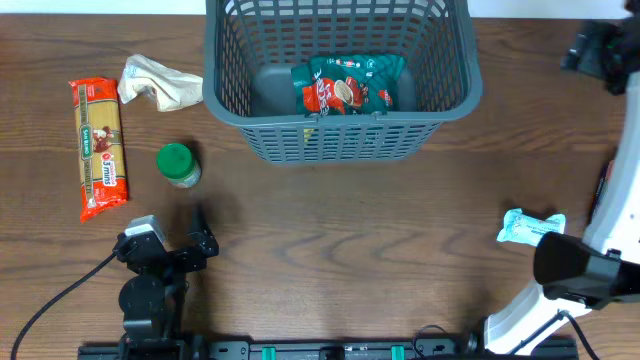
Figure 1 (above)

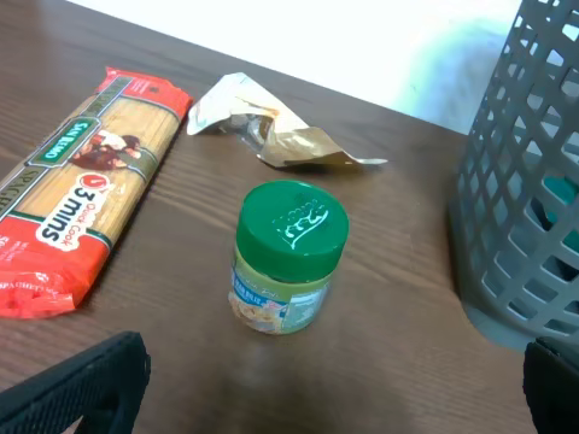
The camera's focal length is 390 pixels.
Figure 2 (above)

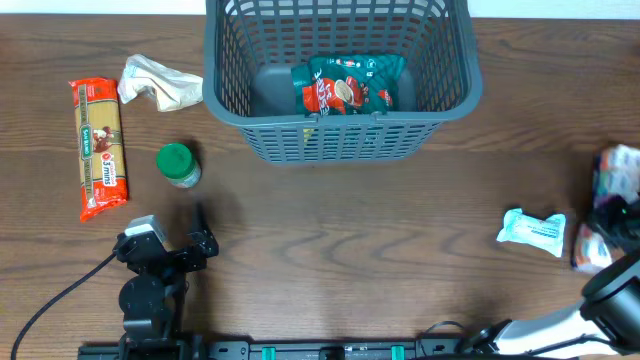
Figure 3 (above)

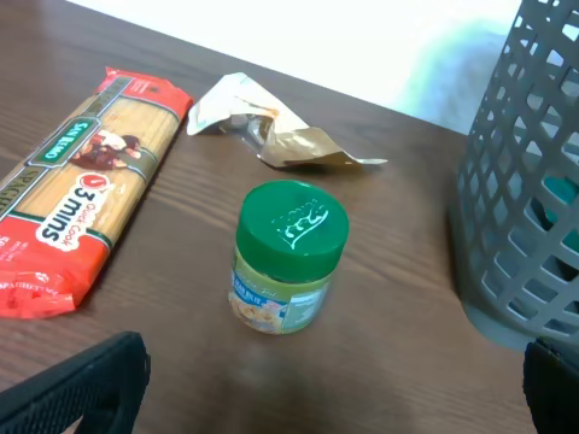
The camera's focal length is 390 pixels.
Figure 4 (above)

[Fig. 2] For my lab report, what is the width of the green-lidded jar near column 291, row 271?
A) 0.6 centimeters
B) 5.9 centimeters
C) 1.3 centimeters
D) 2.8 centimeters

B

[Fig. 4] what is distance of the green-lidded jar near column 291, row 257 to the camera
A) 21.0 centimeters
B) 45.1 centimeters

A

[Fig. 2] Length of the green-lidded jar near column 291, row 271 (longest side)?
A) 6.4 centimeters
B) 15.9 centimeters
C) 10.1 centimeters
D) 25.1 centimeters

C

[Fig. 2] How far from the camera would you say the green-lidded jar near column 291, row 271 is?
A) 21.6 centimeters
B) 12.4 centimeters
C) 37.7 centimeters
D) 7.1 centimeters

A

